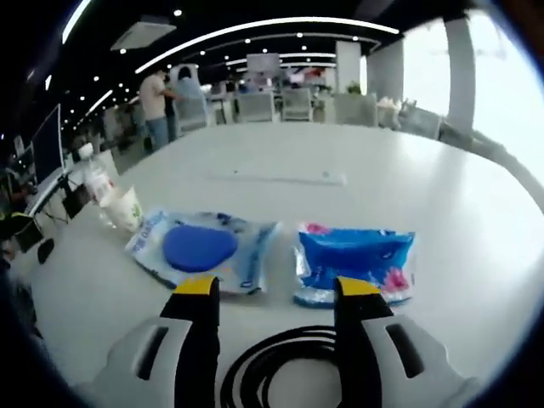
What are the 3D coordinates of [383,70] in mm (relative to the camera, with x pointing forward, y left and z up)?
(3185, -2872, 3463)

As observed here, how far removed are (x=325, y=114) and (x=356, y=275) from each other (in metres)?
2.88

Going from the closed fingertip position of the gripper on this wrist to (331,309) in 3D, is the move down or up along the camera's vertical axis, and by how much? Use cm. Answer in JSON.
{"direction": "down", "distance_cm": 5.0}

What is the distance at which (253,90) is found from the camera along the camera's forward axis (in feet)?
8.81

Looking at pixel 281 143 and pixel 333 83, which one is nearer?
pixel 281 143

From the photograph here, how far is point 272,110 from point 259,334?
230.2 centimetres

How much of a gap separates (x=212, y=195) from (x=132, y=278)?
0.685ft

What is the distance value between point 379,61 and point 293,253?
5.70 metres

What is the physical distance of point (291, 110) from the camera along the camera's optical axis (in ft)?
8.50

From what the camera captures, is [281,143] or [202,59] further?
[202,59]

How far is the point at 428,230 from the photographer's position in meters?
0.20

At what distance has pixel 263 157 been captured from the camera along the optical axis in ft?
1.51

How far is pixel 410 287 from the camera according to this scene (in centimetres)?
13.9

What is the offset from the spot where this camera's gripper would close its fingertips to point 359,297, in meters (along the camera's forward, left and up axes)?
(-0.051, -0.032, 0.005)

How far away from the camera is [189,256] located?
0.634ft

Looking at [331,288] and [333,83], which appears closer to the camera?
[331,288]

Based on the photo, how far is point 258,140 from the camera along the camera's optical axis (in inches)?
23.43

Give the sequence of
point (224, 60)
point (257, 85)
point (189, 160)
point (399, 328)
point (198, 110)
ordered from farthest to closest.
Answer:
1. point (224, 60)
2. point (257, 85)
3. point (198, 110)
4. point (189, 160)
5. point (399, 328)

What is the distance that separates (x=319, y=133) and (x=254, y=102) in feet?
5.89

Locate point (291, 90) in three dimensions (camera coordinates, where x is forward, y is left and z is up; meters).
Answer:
(2.410, -0.244, 1.700)

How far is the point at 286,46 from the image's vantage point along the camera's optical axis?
4.23 m

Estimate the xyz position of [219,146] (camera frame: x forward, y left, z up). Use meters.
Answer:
(0.583, 0.191, 0.187)

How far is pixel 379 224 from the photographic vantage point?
23.3 centimetres

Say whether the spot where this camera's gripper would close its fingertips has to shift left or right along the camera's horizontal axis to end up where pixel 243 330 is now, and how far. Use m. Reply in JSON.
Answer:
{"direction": "left", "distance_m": 0.041}

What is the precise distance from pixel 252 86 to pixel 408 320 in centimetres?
335.0

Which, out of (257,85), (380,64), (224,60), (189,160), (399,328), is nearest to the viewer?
(399,328)

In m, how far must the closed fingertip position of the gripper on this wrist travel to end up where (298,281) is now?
0.03
